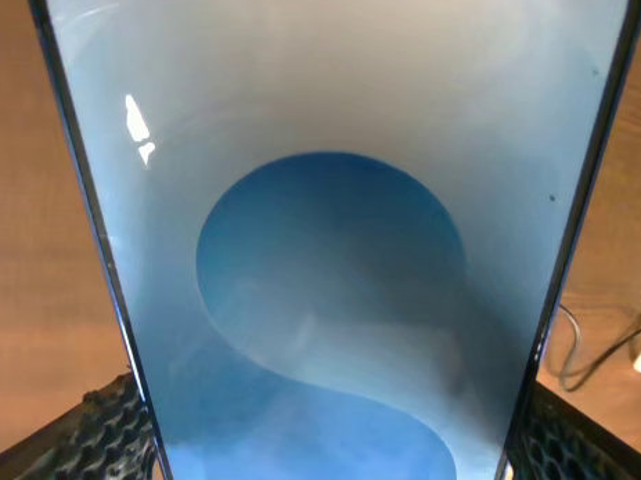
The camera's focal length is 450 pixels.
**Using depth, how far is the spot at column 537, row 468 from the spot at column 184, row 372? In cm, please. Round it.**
~7 cm

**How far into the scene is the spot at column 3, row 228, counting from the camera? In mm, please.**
219 mm or so.

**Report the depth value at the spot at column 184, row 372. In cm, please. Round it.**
The camera is 8 cm from the spot at column 184, row 372.

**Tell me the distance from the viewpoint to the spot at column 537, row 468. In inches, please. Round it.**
Close to 3 in.

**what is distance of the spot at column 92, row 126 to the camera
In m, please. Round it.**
Roughly 0.06 m.

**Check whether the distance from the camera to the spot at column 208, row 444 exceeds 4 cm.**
Yes.

